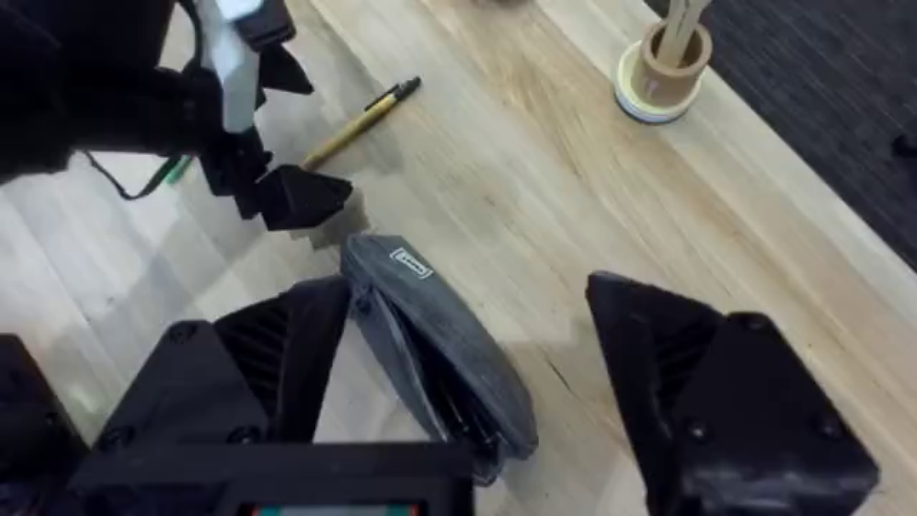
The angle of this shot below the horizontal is 80°.
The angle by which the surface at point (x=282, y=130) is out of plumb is 90°.
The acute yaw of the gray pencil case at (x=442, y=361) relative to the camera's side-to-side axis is 52°.
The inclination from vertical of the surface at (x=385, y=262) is 24°.
